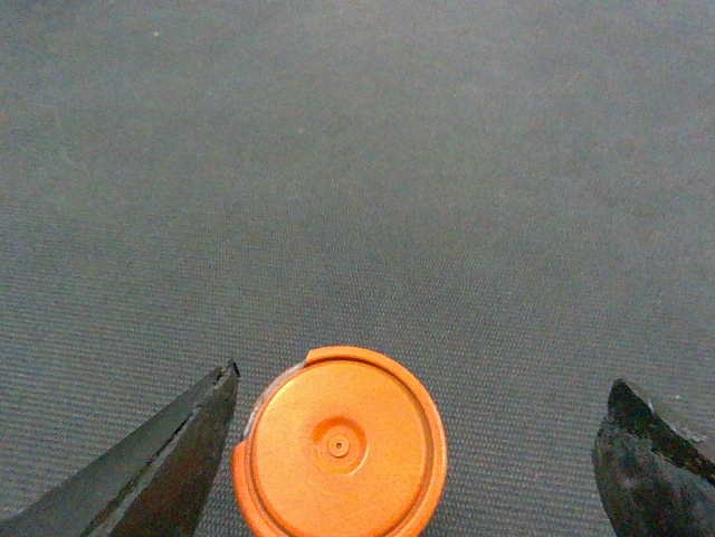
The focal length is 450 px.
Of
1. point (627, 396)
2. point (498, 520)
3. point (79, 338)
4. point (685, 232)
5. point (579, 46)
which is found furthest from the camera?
point (579, 46)

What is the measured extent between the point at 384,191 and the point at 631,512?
0.642ft

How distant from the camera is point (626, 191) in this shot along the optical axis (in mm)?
253

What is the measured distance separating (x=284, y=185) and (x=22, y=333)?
143 mm

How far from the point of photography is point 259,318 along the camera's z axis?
7.99 inches

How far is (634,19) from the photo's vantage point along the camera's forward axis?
384 mm

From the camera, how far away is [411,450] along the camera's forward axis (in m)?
0.093

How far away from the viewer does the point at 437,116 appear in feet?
0.971

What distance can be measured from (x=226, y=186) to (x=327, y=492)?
20.4cm

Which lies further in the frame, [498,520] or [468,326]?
[468,326]

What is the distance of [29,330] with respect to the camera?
19.9cm

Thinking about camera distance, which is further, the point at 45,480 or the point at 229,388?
the point at 45,480

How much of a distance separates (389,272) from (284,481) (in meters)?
0.139

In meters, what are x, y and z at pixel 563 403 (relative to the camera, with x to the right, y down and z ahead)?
(0.080, 0.050, 0.180)

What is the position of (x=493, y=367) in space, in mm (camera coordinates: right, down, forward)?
(54, 37, 189)

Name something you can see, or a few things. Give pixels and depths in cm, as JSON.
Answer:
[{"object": "orange cap", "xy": [341, 444], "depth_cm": 9.4}]

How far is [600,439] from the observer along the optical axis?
96 millimetres

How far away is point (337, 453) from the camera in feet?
0.302
